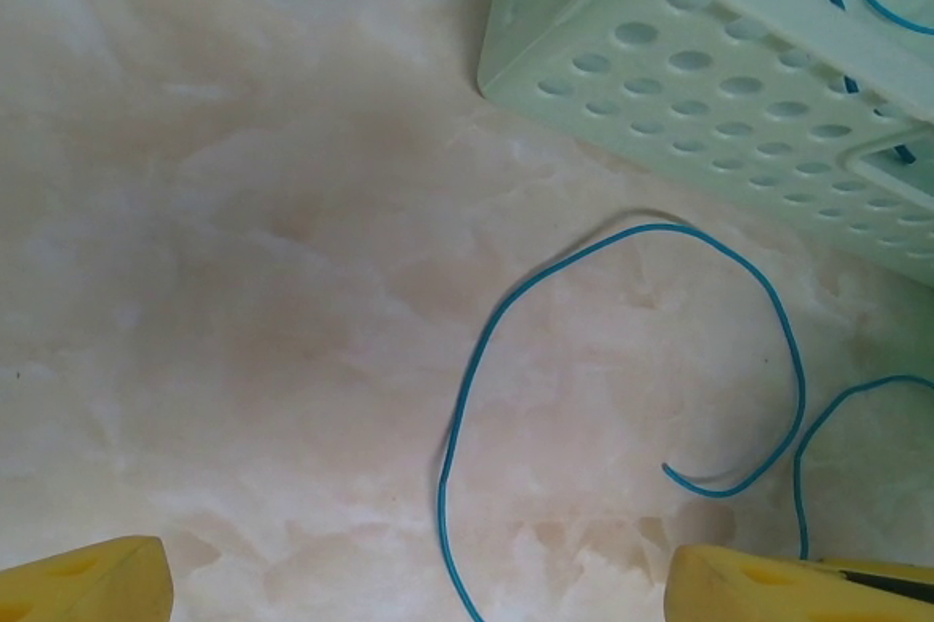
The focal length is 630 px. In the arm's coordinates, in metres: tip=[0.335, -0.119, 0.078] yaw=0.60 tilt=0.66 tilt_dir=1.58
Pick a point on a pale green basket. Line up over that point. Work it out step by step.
Pale green basket: pixel (702, 67)
Going straight down, the gripper lands at: (313, 503)
Error right in the picture ≈ 0.064 m
Error up in the picture ≈ 0.094 m
Picture right, in the arm's axes = (cos(yaw), sin(yaw)) = (cos(0.60), sin(0.60)) = (0.825, 0.565)
Picture up, in the arm's axes = (-sin(yaw), cos(yaw)) = (-0.565, 0.825)
Move = error right × picture right + error up × picture up = 0.064 × (0.825, 0.565) + 0.094 × (-0.565, 0.825) = (0.000, 0.114) m
New position = tip + move = (0.335, -0.119) + (0.000, 0.114) = (0.335, -0.005) m
Length of the move = √(0.000² + 0.114²) = 0.114 m
Lined up before moving (within 0.02 m)? 0.114 ≥ 0.02, so no
